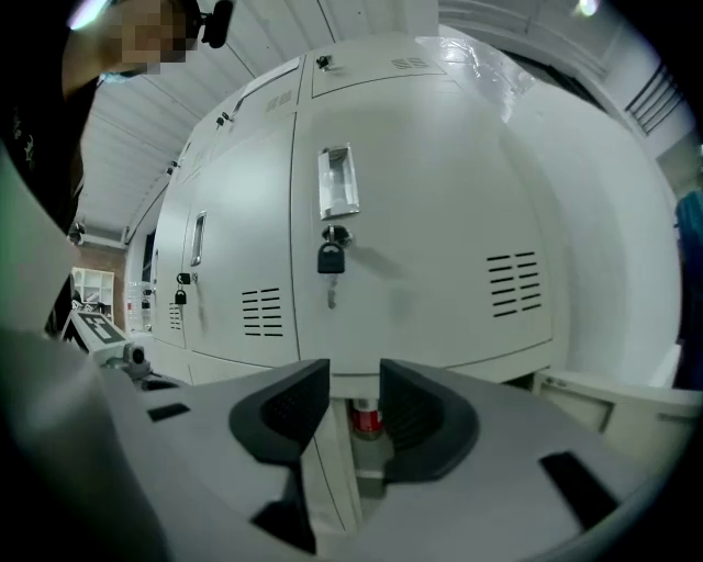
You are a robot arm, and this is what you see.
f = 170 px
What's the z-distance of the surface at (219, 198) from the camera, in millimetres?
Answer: About 243 millimetres from the camera.
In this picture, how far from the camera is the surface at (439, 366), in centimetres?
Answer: 13.4 centimetres, roughly.
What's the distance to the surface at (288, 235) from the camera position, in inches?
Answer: Its depth is about 7.6 inches.
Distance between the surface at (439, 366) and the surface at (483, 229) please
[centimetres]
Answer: It's about 13.9 centimetres.
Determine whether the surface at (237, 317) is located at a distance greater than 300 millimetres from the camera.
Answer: No.
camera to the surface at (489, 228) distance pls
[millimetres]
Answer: Around 132 millimetres.
